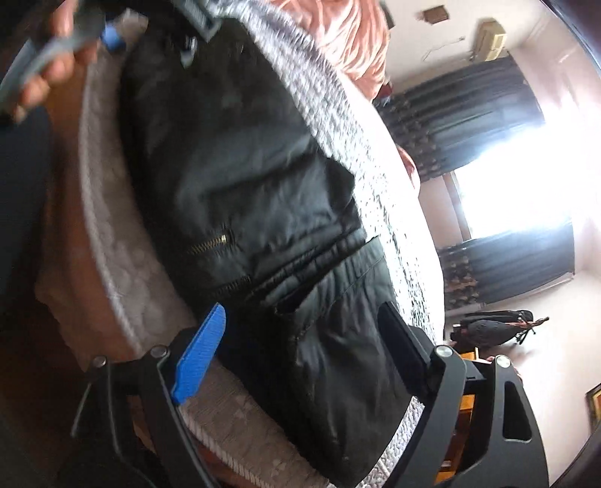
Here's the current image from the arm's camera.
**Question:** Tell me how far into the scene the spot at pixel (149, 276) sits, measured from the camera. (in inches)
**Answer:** It's roughly 5.3 inches from the lens.

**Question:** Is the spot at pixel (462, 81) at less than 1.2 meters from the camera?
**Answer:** No

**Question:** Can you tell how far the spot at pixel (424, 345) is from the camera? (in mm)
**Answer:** Looks like 78 millimeters.

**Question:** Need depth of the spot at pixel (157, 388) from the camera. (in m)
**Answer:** Looks like 0.051 meters.

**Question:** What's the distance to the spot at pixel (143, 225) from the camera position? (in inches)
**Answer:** About 5.5 inches.

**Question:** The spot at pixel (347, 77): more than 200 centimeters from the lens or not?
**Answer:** No

